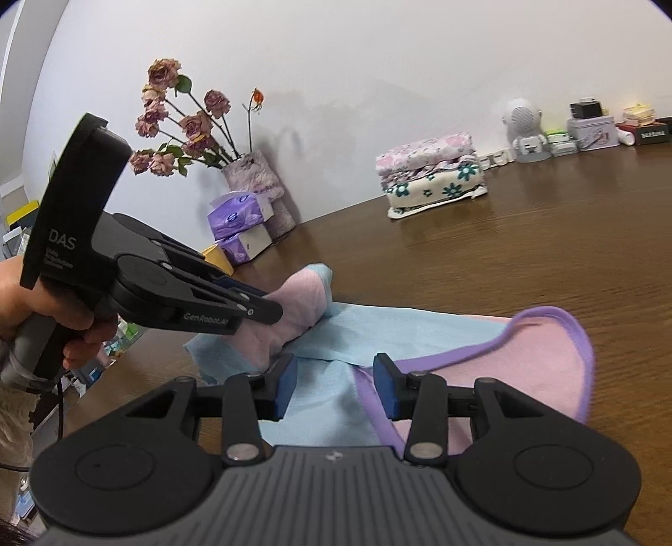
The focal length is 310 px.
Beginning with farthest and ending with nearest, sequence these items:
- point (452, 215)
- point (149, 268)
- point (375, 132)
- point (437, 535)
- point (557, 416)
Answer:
point (375, 132), point (452, 215), point (149, 268), point (557, 416), point (437, 535)

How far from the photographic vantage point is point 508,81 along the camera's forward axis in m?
0.494

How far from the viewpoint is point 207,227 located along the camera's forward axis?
3.535 ft

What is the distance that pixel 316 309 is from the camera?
11.08 inches

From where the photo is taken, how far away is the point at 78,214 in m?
0.099

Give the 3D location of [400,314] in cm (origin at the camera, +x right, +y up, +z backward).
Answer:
(5.5, -2.7, -26.0)

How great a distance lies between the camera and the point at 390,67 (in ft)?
1.911

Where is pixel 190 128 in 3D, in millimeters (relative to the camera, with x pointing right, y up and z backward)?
(-349, 370, -627)

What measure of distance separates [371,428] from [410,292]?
0.155 metres

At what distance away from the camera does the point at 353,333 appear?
0.264m

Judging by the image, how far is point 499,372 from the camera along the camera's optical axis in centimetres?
16.4

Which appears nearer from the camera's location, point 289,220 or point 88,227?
point 88,227

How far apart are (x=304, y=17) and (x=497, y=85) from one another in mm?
492

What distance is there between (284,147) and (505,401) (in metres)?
0.850

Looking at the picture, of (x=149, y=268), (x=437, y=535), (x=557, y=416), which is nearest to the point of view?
(x=437, y=535)

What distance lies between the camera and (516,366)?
0.527 feet

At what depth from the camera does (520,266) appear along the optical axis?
0.249 metres

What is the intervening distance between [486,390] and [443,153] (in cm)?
45.6

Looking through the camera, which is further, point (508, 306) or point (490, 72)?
point (490, 72)

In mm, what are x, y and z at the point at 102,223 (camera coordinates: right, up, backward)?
(-140, 36, -147)

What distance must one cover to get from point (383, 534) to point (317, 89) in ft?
2.708

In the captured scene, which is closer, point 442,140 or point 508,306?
point 508,306

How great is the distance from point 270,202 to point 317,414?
2.241ft
